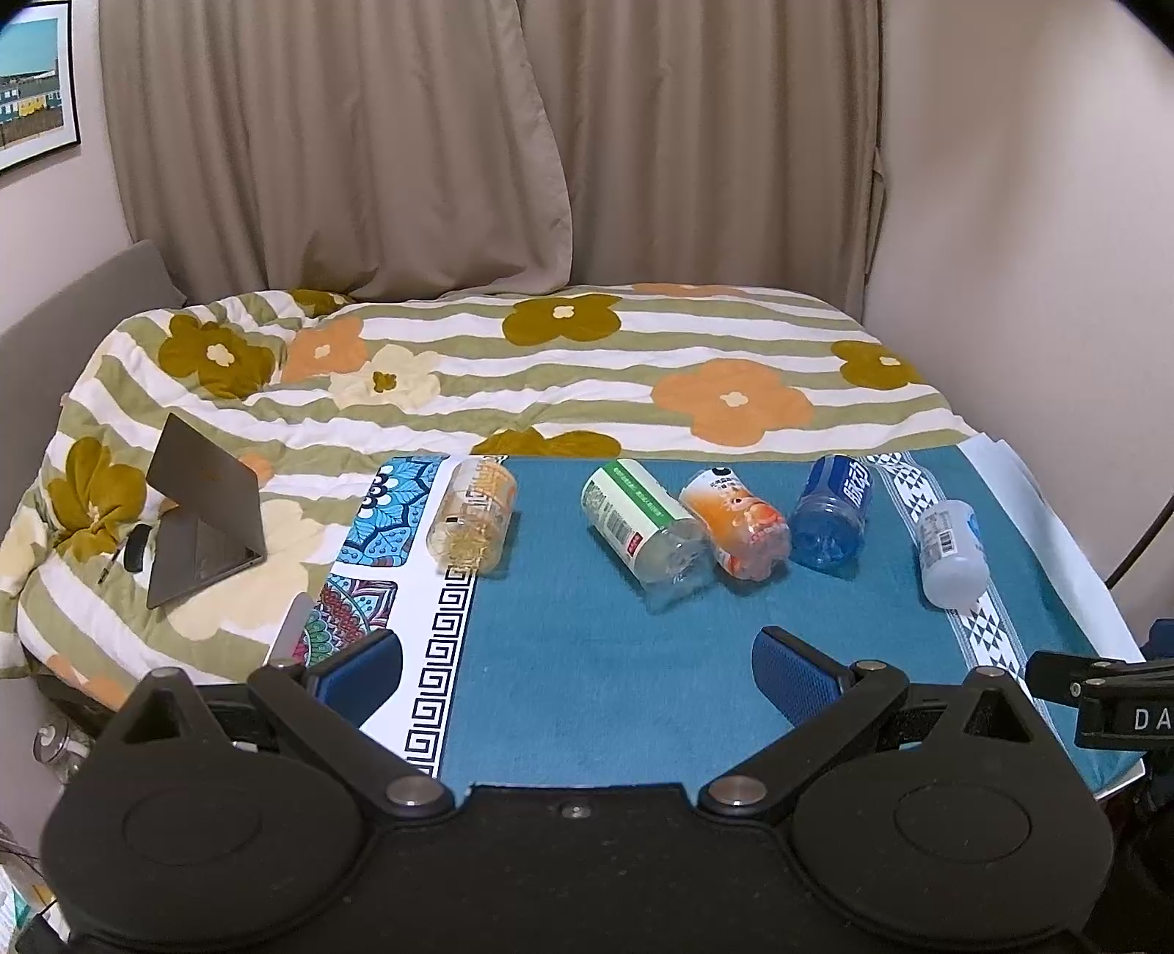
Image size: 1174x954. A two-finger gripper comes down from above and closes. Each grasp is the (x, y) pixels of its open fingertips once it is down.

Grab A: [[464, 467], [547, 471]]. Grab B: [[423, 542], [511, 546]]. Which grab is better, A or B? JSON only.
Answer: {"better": "B", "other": "misses"}

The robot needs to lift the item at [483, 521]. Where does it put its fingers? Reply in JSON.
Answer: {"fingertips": [[423, 542], [526, 506]]}

